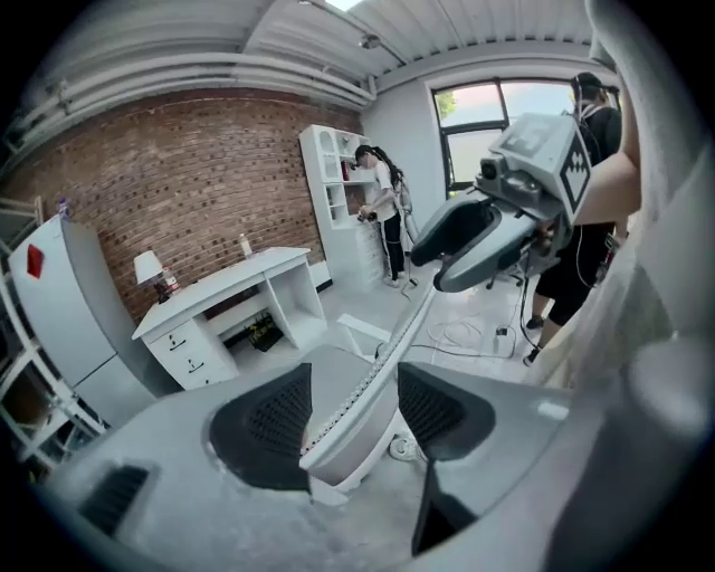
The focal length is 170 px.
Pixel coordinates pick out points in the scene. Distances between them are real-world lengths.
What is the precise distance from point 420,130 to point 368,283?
2.274m

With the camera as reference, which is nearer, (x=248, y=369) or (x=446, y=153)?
(x=248, y=369)

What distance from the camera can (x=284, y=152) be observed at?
1489 mm

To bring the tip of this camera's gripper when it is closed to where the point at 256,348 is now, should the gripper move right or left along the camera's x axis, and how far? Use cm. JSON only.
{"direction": "left", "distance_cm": 94.4}

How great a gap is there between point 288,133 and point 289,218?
1004 mm

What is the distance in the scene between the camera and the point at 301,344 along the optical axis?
134.0 cm

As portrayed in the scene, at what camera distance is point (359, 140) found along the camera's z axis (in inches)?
72.19

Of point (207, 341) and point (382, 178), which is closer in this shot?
point (207, 341)

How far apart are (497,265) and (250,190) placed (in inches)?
75.25

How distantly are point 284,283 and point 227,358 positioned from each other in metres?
0.837

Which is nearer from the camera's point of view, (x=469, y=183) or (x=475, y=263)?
(x=475, y=263)

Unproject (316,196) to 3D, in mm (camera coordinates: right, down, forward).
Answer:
(-464, -976, 1764)

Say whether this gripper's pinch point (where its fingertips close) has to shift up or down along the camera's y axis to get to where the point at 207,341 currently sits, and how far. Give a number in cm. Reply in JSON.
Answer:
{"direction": "down", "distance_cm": 30.6}

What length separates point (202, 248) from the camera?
3.808 ft

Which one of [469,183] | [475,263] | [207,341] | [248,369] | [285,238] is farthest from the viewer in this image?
[469,183]

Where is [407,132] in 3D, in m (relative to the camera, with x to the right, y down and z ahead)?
(0.717, -2.175, 1.920)

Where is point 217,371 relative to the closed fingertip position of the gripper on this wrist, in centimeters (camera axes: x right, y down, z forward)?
(-92.3, 53.1, 72.6)

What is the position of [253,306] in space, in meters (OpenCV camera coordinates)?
(-0.930, 0.220, 1.354)

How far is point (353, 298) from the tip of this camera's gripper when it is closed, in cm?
182.7

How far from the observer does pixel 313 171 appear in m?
1.627

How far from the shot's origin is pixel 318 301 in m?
1.364

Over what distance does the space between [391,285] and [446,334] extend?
38.53 inches

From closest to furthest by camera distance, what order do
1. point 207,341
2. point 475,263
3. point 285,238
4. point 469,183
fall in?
point 475,263 → point 207,341 → point 285,238 → point 469,183

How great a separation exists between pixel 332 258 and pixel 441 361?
5.314 ft

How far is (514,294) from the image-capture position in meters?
1.346

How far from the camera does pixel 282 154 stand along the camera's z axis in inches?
58.34

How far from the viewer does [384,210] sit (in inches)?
63.70
